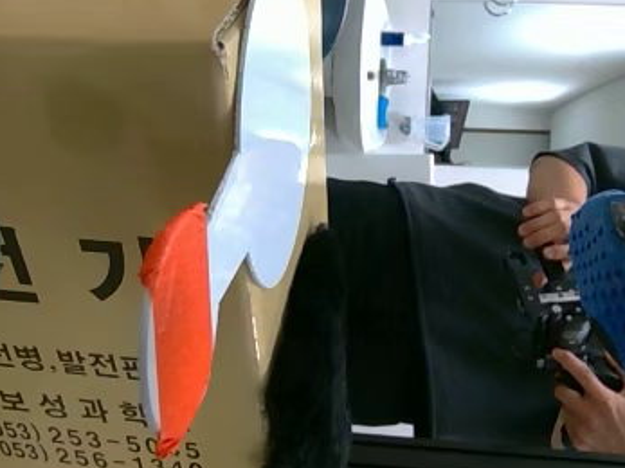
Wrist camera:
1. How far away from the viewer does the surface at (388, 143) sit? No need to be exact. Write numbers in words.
Two thousand six hundred four millimetres
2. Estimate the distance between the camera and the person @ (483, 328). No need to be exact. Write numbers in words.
Nine hundred forty-seven millimetres
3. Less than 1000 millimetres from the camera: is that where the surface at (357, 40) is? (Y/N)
N
